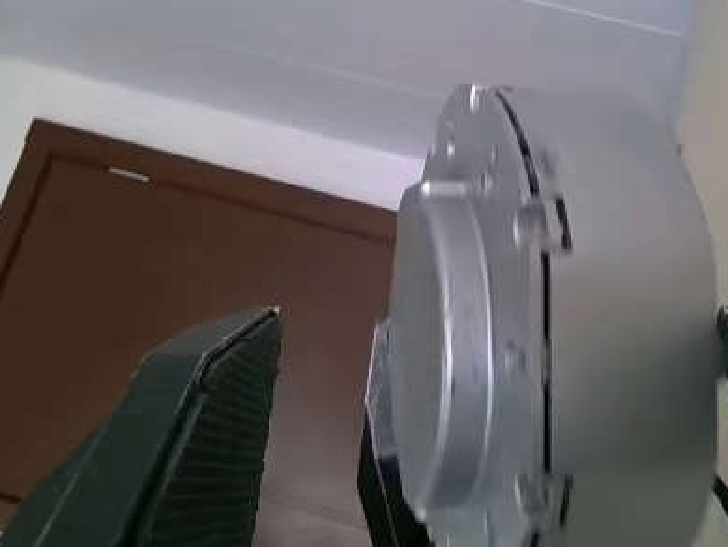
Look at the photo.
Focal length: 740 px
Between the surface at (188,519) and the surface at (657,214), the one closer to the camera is the surface at (188,519).
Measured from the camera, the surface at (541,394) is eight centimetres away.
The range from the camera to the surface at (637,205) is nine centimetres.
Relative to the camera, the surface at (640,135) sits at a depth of ten centimetres.
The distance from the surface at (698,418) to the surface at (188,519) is six centimetres.
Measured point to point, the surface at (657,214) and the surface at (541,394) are three centimetres apart.
